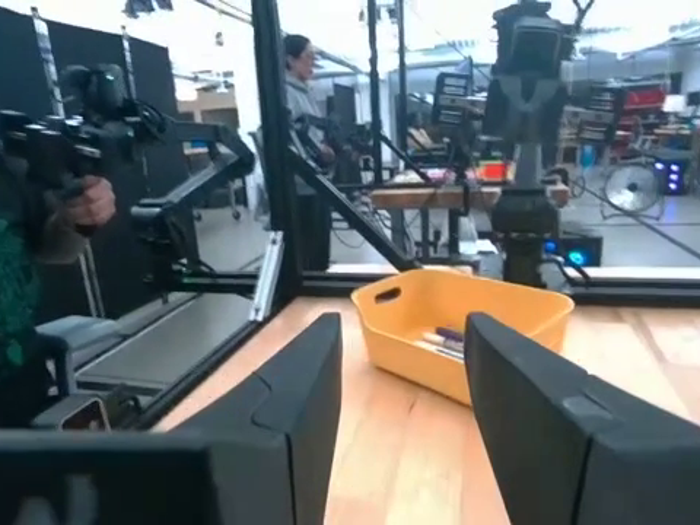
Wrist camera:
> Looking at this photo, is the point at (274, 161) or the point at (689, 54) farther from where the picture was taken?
point at (689, 54)
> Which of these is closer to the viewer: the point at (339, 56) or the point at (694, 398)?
point at (694, 398)
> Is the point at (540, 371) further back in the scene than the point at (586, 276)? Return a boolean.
False
